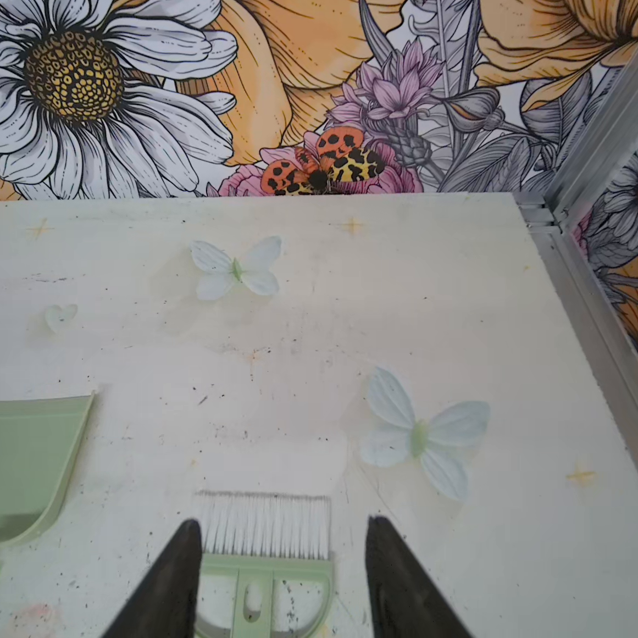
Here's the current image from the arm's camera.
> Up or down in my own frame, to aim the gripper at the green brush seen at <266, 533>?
down
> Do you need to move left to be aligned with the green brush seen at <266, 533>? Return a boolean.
True
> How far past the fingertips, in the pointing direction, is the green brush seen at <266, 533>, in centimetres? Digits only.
12
